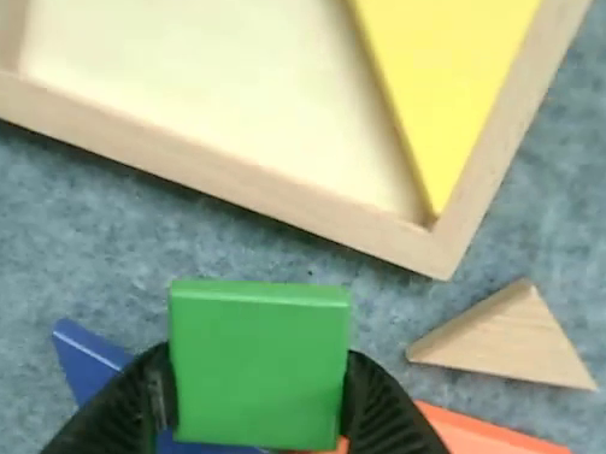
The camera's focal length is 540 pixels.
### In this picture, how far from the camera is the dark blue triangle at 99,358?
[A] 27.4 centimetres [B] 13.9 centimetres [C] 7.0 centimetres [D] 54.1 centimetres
B

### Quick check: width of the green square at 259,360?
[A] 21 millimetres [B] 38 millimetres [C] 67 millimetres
B

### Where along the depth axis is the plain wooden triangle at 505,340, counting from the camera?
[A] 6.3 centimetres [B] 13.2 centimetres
B

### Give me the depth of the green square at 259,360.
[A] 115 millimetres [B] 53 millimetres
A

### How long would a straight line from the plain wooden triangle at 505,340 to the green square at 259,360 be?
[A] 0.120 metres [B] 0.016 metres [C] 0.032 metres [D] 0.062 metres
D

